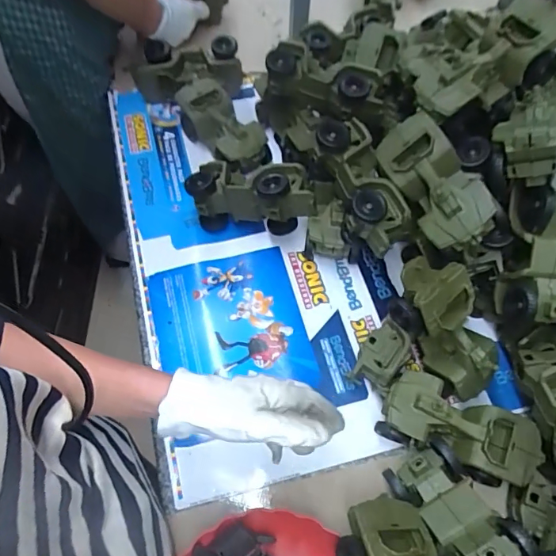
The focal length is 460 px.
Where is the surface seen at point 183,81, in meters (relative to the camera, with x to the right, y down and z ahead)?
(-0.158, -0.324, 0.785)

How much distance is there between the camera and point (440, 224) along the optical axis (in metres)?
0.532

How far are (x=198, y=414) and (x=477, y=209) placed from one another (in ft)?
1.205

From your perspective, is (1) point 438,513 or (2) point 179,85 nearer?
(1) point 438,513

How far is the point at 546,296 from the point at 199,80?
607 mm

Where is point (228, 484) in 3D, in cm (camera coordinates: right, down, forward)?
(-6.0, 25.1, 54.7)

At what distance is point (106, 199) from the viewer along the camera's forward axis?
1.088 m

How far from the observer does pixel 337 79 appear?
680 mm

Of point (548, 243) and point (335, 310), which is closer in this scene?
point (548, 243)

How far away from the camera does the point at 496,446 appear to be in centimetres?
53.6

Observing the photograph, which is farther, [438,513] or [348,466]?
[348,466]

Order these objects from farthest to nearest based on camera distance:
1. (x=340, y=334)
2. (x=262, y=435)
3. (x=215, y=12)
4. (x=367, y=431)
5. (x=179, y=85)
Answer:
(x=215, y=12) > (x=179, y=85) > (x=340, y=334) > (x=367, y=431) > (x=262, y=435)

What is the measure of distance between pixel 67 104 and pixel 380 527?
802 millimetres

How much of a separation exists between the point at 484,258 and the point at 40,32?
70.5 cm

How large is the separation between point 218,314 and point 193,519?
0.266 meters

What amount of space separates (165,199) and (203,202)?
4.16 inches

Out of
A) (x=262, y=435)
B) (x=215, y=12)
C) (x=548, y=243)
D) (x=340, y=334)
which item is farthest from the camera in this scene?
(x=215, y=12)

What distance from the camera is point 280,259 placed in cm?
69.8

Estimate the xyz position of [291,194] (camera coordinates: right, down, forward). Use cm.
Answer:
(1.9, -11.2, 63.3)

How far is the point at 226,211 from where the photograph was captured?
26.96 inches

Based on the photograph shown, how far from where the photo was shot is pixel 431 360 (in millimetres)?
578

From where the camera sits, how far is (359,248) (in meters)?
0.646

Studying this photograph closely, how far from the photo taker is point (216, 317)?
2.131 ft
